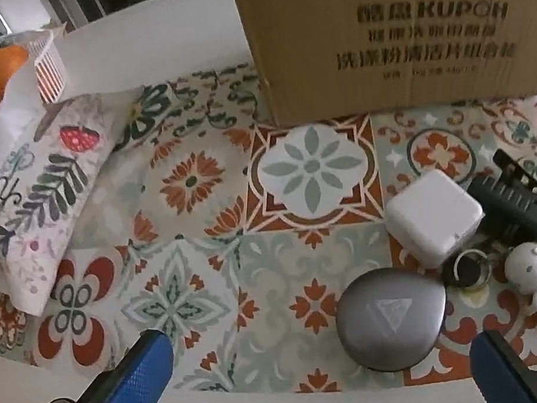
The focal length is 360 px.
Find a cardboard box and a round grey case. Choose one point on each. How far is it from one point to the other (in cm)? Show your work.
Cardboard box: pixel (375, 0), depth ~ 17.7 cm
Round grey case: pixel (391, 313), depth ~ 16.9 cm
Offset across the image ~ 17.4 cm
Depth offset = 17.7 - 16.9 = 0.8 cm
Total distance = sqrt(offset across the image**2 + depth offset**2) = sqrt(17.4**2 + 0.8**2) = 17.4 cm
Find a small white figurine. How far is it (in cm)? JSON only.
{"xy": [528, 270], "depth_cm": 17.1}
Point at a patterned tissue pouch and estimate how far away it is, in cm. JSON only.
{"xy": [14, 249], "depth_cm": 19.2}
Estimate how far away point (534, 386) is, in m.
0.074
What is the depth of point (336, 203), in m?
0.234
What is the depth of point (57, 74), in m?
0.355
